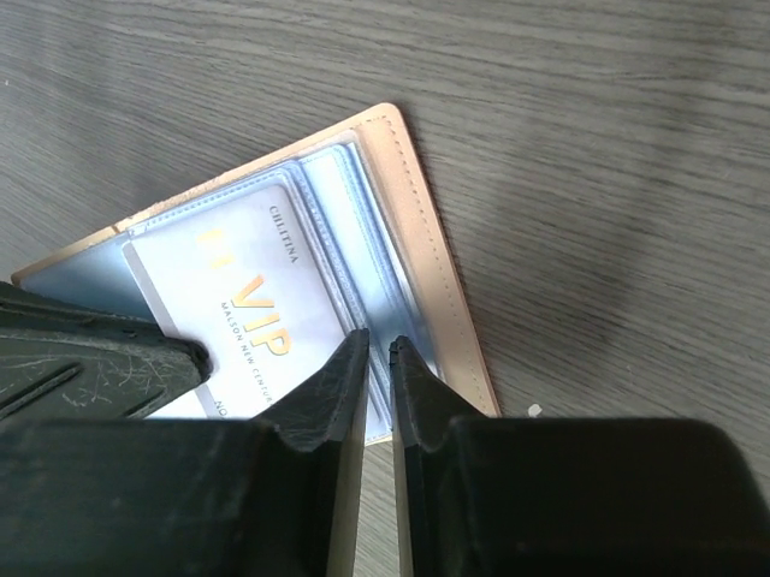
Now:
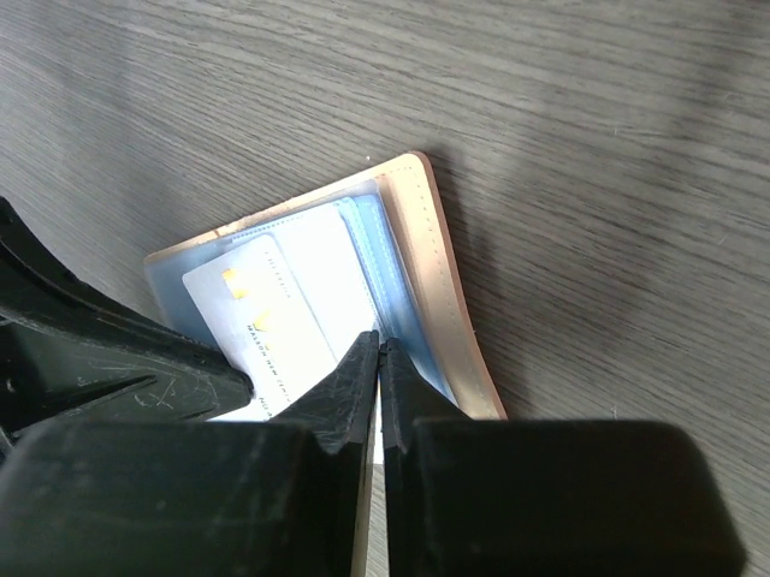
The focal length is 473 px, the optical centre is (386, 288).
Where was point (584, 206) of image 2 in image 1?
[587, 156]
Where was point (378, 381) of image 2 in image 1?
moved
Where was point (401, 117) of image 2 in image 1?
[404, 89]
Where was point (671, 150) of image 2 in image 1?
[670, 91]
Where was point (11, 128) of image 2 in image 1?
[13, 145]
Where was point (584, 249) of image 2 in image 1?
[589, 200]
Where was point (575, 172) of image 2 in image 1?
[577, 123]
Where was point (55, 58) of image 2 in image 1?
[64, 71]
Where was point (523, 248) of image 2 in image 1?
[528, 206]
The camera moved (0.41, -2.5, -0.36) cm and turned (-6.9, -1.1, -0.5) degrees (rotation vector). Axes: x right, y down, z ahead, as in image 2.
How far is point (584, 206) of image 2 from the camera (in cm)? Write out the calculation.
Same point in image 1: (587, 156)
Lens distortion: small
Corrected for the turn = (587, 156) rotated by (6.9, 1.1, 0.5) degrees = (608, 93)
Disparity in y = 93 − 206 = -113 px
Pixels from centre = 93 − 288 = -195 px
Depth = (focal length × move down − pixels from centre × move ahead) ÷ disparity = (473 × (-2.5) − (-195) × (-0.36)) ÷ (-113) = (-1182.5 − 70.2) ÷ (-113) = -1252.7 ÷ (-113) = 11.1 cm
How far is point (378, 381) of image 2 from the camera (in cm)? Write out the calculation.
Same point in image 1: it moved, so can't triangulate
Depth ≈ 11.1 cm
